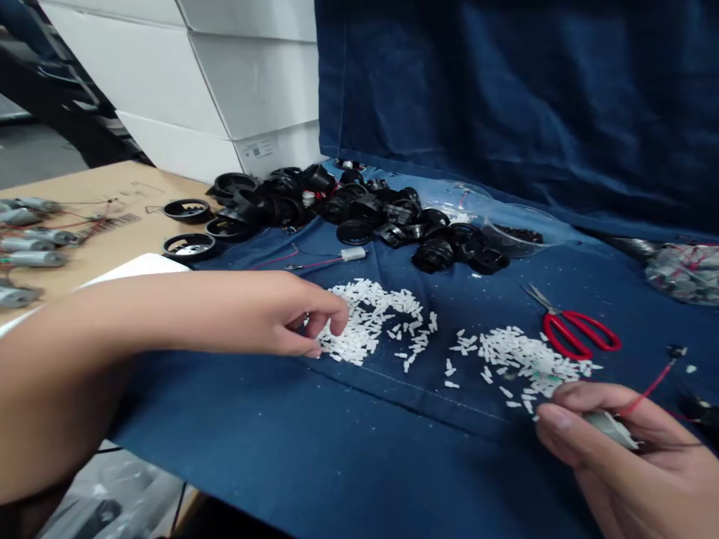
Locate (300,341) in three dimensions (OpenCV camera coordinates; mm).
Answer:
(-47, 79, 197)

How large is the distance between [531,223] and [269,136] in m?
0.52

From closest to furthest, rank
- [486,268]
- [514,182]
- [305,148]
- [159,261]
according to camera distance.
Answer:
[159,261] → [486,268] → [514,182] → [305,148]

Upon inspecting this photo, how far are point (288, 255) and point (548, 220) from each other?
20.34 inches

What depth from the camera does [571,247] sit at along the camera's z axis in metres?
0.41

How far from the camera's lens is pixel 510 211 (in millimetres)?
474

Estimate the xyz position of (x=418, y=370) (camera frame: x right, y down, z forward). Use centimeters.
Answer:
(6.3, 14.2, 24.6)

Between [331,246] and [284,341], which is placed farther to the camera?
[331,246]

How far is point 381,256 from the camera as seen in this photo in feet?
1.19

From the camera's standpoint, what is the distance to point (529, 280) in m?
0.35

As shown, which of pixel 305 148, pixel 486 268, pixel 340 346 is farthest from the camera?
pixel 305 148

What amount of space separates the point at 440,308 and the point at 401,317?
0.06 metres

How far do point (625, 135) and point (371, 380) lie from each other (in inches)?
20.47

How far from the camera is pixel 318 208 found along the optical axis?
16.19 inches

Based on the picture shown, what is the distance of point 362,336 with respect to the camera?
268 mm

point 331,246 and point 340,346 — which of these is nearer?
point 340,346

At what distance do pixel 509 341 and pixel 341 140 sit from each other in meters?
0.52

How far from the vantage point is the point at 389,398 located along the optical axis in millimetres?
228

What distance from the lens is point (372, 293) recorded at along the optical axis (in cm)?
31.0

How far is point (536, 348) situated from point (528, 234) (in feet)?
0.88

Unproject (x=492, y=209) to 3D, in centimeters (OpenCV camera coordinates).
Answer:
(28.4, -17.1, 47.7)

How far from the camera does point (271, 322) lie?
0.560 feet

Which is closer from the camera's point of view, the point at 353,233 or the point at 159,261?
the point at 159,261
